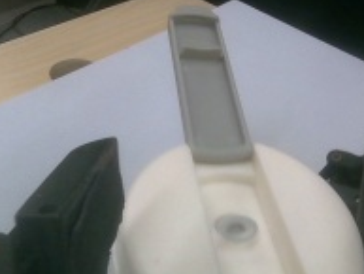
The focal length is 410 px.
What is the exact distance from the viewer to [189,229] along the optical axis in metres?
0.124

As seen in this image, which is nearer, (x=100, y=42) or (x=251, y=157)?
(x=251, y=157)

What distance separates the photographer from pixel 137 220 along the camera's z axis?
109 millimetres

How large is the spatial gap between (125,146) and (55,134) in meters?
0.051

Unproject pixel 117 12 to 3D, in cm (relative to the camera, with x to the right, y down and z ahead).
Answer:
(-7.7, -15.1, 50.2)

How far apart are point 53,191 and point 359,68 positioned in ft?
1.471

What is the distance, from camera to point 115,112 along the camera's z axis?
334 millimetres

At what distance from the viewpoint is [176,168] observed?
138mm

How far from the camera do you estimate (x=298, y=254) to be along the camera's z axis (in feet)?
0.399

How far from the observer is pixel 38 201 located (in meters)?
0.071

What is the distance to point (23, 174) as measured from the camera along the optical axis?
0.274 m

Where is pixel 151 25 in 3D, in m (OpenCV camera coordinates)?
(-0.035, -0.133, 0.493)

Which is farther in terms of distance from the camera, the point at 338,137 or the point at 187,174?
the point at 338,137

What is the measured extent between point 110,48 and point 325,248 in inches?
14.52

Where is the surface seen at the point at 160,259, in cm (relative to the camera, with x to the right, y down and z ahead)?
(-0.6, 3.4, 11.3)

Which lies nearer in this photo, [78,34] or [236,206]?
[236,206]

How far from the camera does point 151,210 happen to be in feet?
0.370

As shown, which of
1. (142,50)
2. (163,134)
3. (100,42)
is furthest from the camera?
(100,42)

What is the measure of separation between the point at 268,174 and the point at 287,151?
0.629ft

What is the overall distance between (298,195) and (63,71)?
31.6cm

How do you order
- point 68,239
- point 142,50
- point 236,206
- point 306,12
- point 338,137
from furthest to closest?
point 306,12
point 142,50
point 338,137
point 236,206
point 68,239

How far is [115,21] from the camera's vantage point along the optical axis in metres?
0.484
